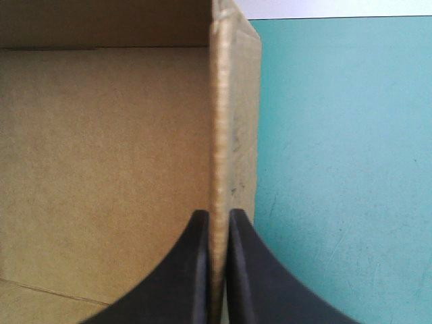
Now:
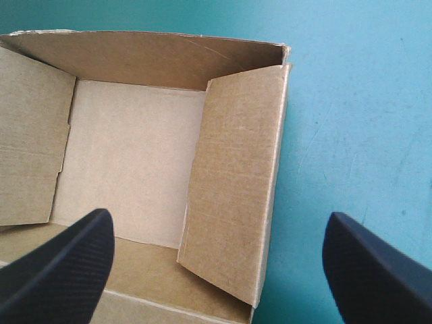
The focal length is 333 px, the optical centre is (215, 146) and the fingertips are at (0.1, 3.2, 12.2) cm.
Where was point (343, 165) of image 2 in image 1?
[366, 274]
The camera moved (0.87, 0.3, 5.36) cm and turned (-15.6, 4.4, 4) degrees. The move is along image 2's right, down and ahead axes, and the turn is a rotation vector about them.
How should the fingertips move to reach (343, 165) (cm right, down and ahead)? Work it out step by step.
Same point in image 1: (366, 274)
Lens distortion: small
Corrected for the turn = (366, 274) rotated by (15.6, -4.4, -4) degrees = (333, 167)
Parallax in x = 333 - 343 = -10 px
Pixels from centre = 333 - 215 = 118 px
Depth = (focal length × move right - pixels from centre × move ahead) / parallax = (333 × 0.87 - 118 × 5.36) / (-10) = (289.71 - 632.48) / (-10) = -342.77 / (-10) = 34.3 cm
Right of the camera = (x - centre x) × depth / focal length = (343 - 215) × 34.3 / 333 = 13.2 cm
Down from the camera = (y - centre y) × depth / focal length = (165 - 146) × 34.3 / 333 = 2.0 cm
From the fingertips = (right, down, depth) - fingertips = (13.2, 2.0, 34.3) - (0.1, 3.2, 12.2) = (13.1, -1.2, 22.1) cm
Between the fingers? no
